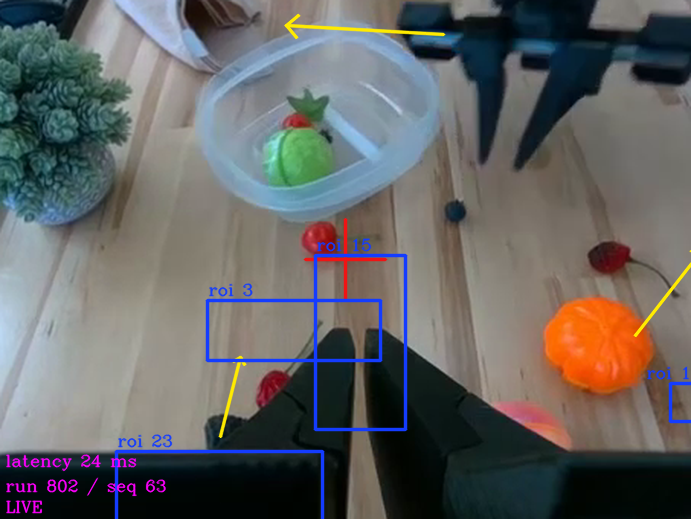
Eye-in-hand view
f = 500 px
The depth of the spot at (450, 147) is 15.6 inches.
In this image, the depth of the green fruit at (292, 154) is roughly 14.1 inches.
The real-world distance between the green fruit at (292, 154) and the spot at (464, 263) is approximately 5.6 inches.
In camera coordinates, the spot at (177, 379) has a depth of 12.6 inches.
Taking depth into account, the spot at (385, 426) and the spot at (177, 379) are 10.5 inches apart.
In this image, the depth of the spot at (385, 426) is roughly 3.3 inches.
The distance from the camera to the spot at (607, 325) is 10.5 inches.
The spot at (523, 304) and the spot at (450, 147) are 5.7 inches apart.
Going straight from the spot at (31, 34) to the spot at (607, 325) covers 16.2 inches.
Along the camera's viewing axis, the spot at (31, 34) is 13.1 inches out.
